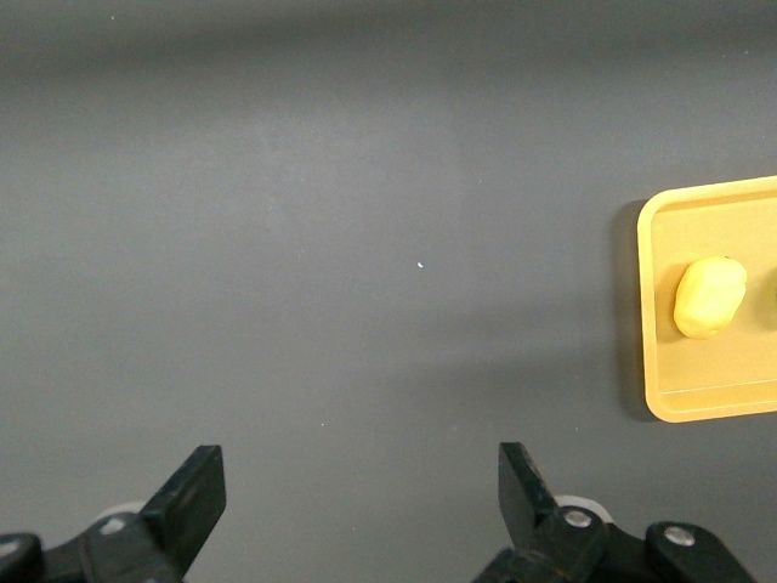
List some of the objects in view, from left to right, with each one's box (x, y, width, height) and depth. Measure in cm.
1. yellow tray: [637, 176, 140, 247], 54.8 cm
2. yellow potato: [674, 256, 73, 83], 49.3 cm

